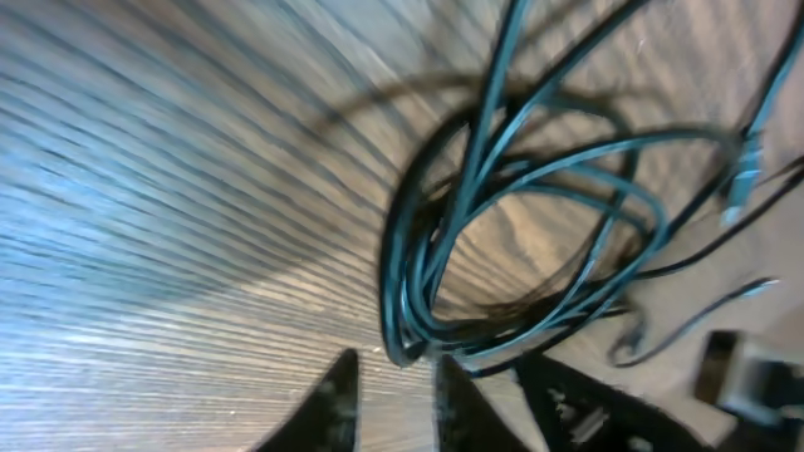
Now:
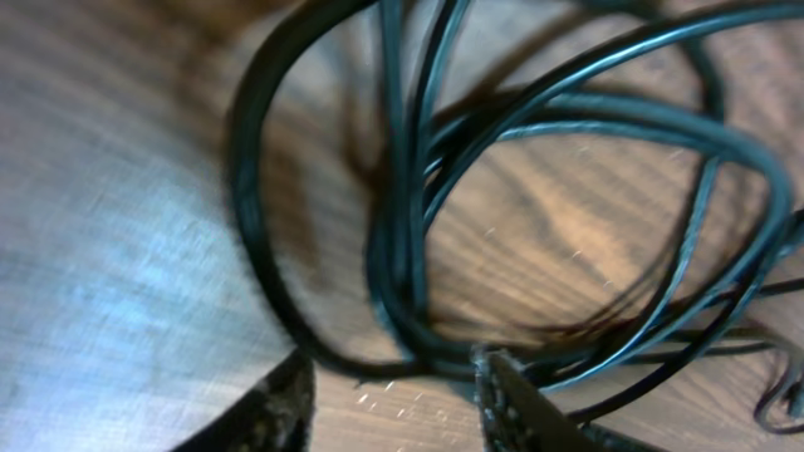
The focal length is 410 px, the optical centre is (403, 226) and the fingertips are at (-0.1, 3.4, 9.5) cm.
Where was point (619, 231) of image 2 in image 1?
[555, 238]
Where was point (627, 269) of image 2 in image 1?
[554, 263]
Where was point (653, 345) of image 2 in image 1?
[566, 317]
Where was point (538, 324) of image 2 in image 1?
[489, 303]
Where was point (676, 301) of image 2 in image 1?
[586, 285]
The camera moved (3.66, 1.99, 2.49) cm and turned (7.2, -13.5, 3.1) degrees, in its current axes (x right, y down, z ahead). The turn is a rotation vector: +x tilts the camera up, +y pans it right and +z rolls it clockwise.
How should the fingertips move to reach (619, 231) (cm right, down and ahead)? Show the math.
Match in image 1: (555, 238)
Lens distortion: small
Corrected for the turn = (555, 238) rotated by (-7.2, 13.5, -3.1) degrees = (683, 283)
Disparity in x = 683 − 619 = 64 px
Pixels from centre = 683 − 403 = 280 px
Depth = (focal length × move right − pixels from centre × move ahead) / disparity = (410 × 3.66 − 280 × 2.49) / 64 = (1500.6 − 697.2) / 64 = 803.4 / 64 = 12.6 cm
Right of the camera = (x − centre x) × depth / focal length = (619 − 403) × 12.6 / 410 = 6.6 cm
Down from the camera = (y − centre y) × depth / focal length = (231 − 226) × 12.6 / 410 = 0.2 cm
From the fingertips = (right, down, depth) − fingertips = (6.6, 0.2, 12.6) − (-0.1, 3.4, 9.5) = (6.7, -3.2, 3.1) cm
Between the fingers? no
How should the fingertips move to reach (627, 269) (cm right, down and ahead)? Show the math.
Match in image 1: (554, 263)
Lens distortion: small
Corrected for the turn = (554, 263) rotated by (-7.2, 13.5, -3.1) degrees = (685, 312)
Disparity in x = 685 − 627 = 58 px
Pixels from centre = 685 − 403 = 282 px
Depth = (focal length × move right − pixels from centre × move ahead) / disparity = (410 × 3.66 − 282 × 2.49) / 58 = (1500.6 − 702.18) / 58 = 798.42 / 58 = 13.8 cm
Right of the camera = (x − centre x) × depth / focal length = (627 − 403) × 13.8 / 410 = 7.5 cm
Down from the camera = (y − centre y) × depth / focal length = (269 − 226) × 13.8 / 410 = 1.4 cm
From the fingertips = (right, down, depth) − fingertips = (7.5, 1.4, 13.8) − (-0.1, 3.4, 9.5) = (7.6, -2.0, 4.3) cm
Between the fingers? no
